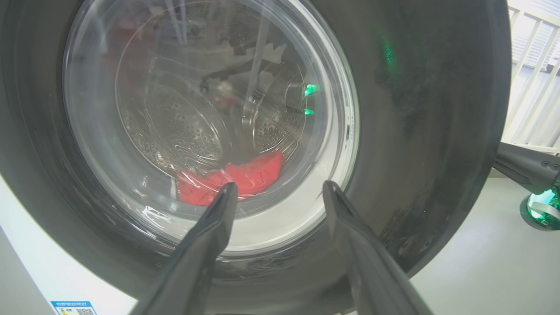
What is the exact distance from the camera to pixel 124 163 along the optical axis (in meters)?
0.302
